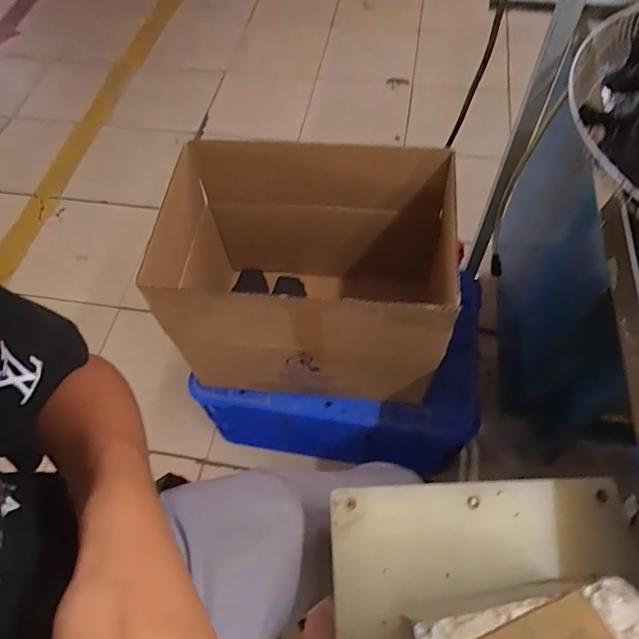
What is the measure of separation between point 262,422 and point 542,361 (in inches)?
26.11

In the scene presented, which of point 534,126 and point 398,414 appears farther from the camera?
point 398,414

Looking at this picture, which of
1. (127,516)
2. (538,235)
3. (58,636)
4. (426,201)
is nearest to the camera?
(58,636)

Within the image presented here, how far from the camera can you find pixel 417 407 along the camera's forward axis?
2.917 feet

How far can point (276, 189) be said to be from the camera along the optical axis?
84.1 centimetres

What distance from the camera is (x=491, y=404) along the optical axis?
1.18 m

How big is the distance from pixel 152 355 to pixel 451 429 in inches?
38.11

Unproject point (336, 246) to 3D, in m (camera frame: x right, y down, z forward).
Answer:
(0.037, -0.154, 0.978)

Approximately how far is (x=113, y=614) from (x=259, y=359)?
2.049 ft

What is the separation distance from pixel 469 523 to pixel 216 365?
0.52m

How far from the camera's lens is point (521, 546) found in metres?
0.44

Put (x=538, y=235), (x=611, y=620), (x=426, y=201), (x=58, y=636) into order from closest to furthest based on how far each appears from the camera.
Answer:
(x=58, y=636)
(x=611, y=620)
(x=426, y=201)
(x=538, y=235)

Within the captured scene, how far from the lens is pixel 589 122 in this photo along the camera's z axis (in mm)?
464

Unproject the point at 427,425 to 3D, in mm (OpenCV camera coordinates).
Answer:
(207, 202, 892)

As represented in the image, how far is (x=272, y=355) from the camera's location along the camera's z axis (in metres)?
0.76

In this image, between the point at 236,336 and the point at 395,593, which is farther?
the point at 236,336

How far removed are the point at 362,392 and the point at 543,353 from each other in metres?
0.50

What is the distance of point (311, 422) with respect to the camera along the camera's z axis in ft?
3.06

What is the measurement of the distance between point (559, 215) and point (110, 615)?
1.15 meters

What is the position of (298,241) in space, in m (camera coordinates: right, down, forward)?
(-0.045, -0.163, 0.974)

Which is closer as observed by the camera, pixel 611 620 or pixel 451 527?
pixel 611 620

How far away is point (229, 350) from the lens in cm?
77.1

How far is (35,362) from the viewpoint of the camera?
30.3 cm
